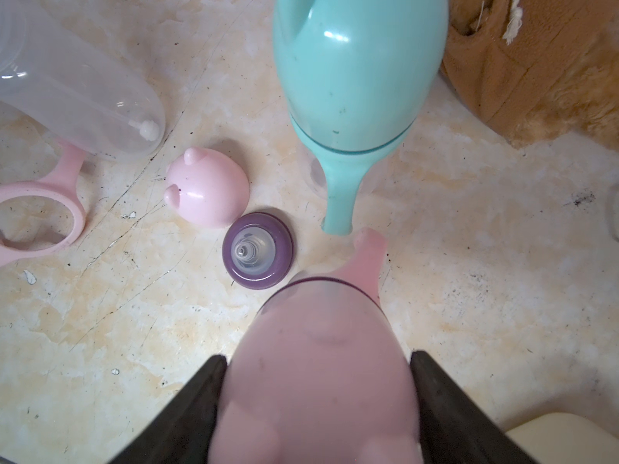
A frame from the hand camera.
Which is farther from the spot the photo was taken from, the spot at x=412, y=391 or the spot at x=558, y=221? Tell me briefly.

Probably the spot at x=558, y=221.

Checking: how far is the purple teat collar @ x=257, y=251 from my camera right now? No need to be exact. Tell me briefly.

Around 228mm.

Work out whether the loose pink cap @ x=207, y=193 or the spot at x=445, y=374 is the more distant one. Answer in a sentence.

I'd go with the loose pink cap @ x=207, y=193.

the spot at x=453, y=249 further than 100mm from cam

Yes

